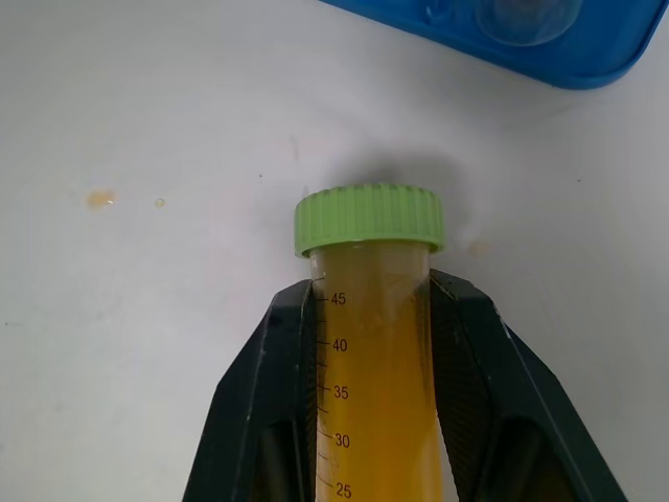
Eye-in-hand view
Depth estimate for pixel column 530, row 50, please.
Answer:
120 mm
How far is the tube at pixel column 372, row 356 from where the picture was taken?
Answer:
84 mm
From pixel column 530, row 50, how far is the tube at pixel column 372, row 356?
Answer:
101 mm
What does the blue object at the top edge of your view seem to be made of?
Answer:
Plastic
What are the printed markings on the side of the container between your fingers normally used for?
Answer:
Reading the volume of the contents
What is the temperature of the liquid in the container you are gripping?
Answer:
I can't tell the liquid's temperature from a photo.
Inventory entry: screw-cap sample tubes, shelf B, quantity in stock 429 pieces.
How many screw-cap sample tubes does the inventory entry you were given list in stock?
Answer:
The entry lists 429 pieces in stock.
Ranking pixel column 191, row 282 and pixel column 342, row 295 by distance from the camera, which comes out farther?
Answer:
pixel column 191, row 282
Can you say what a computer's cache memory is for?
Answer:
Cache memory keeps frequently used data close to the processor so it can be accessed faster.
